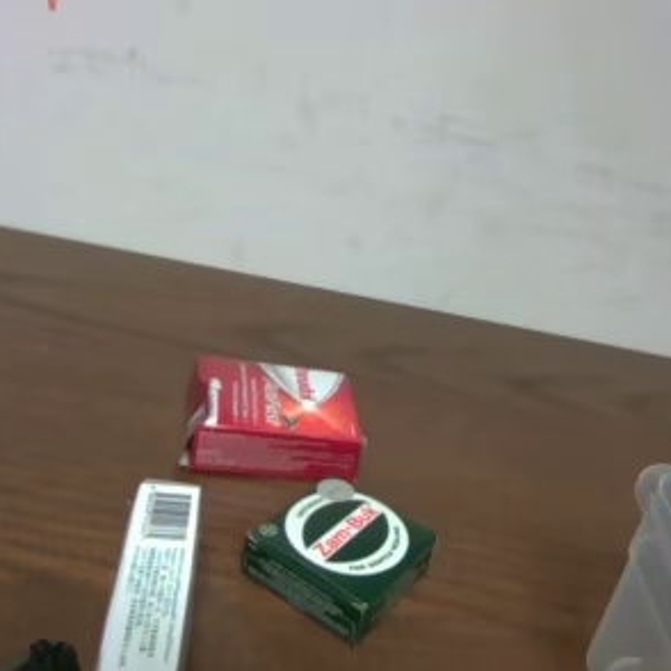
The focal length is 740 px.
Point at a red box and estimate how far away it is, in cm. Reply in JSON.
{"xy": [272, 411], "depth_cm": 38.7}
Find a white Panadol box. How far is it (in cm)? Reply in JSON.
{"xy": [142, 649], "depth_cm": 22.6}
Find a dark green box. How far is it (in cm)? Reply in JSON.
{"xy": [338, 555], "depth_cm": 31.9}
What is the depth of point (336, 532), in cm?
33.1
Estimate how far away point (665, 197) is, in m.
0.583
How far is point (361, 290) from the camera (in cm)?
61.0
